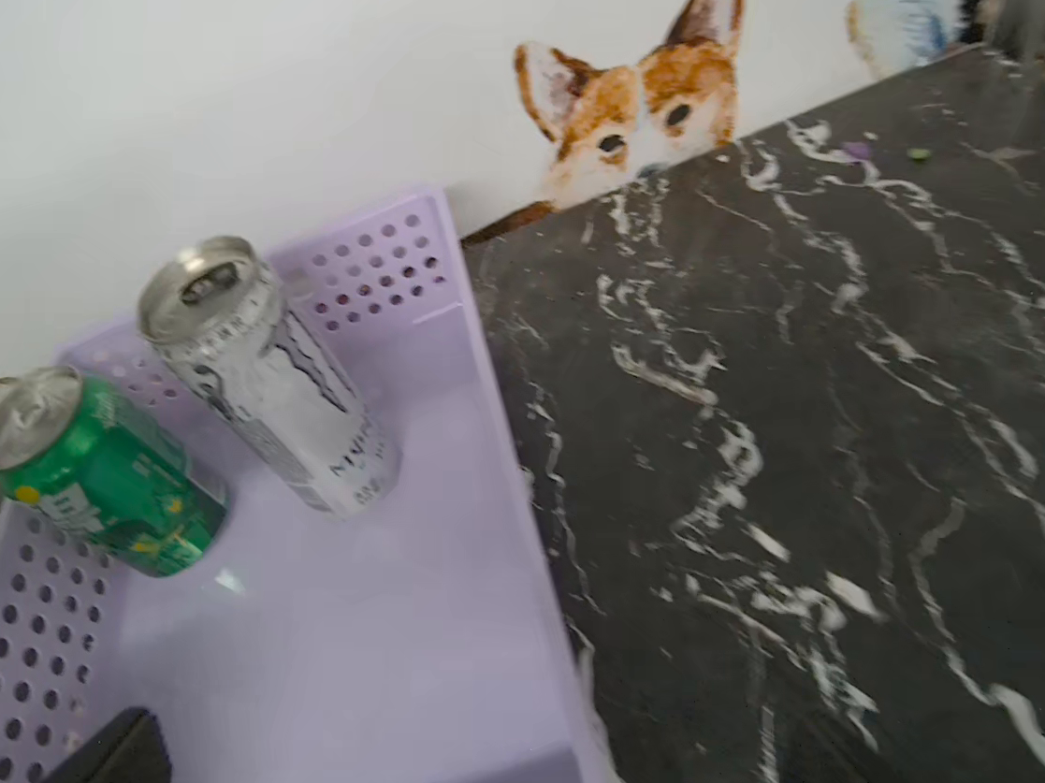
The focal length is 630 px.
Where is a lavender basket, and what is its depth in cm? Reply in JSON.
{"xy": [349, 667], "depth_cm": 29.9}
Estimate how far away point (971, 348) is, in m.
0.290
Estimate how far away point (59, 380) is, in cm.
30.5
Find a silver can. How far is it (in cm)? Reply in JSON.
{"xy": [224, 328], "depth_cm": 24.0}
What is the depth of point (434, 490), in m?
0.339
